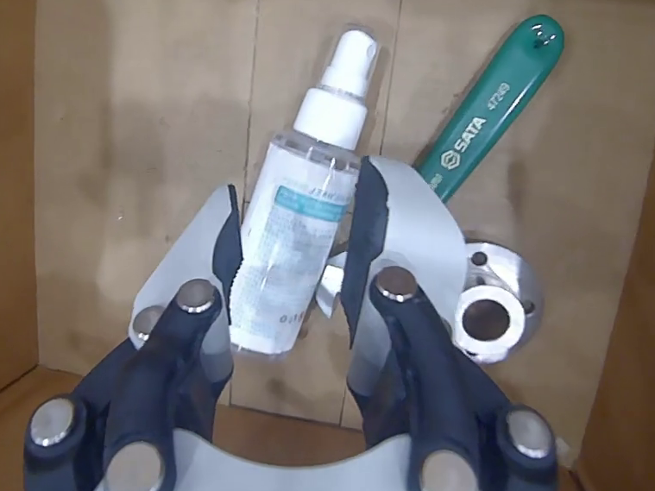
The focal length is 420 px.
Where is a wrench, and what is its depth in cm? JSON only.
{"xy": [492, 108], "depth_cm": 16.3}
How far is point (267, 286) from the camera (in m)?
0.161
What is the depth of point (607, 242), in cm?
17.1
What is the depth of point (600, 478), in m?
0.167
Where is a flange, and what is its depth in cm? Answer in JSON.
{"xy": [492, 308], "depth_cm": 16.5}
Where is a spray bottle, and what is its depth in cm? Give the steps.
Position in the image: (328, 108)
Edges: (247, 351), (360, 29)
Size in pixels = √((360 - 247)² + (351 - 29)²) = 341 px
Actual size ≈ 13.4 cm
Depth = focal length × actual size / size in pixels = 420 × 13.4 / 341 = 16.5 cm
